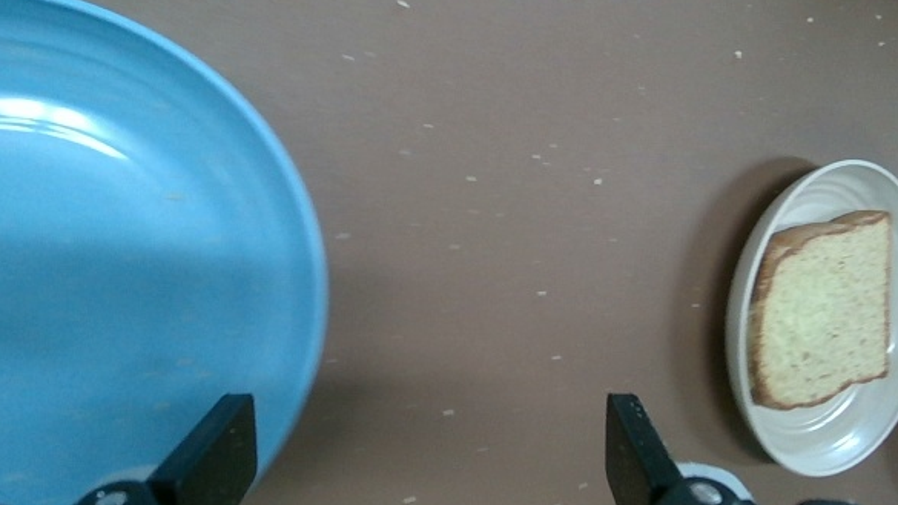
the blue plate near <111, 269> alignment move from the tool axis: 112 mm left / 29 mm up
forward distance from the gripper tips along the gripper's pointing direction to the blue plate near <111, 269>: 39 mm
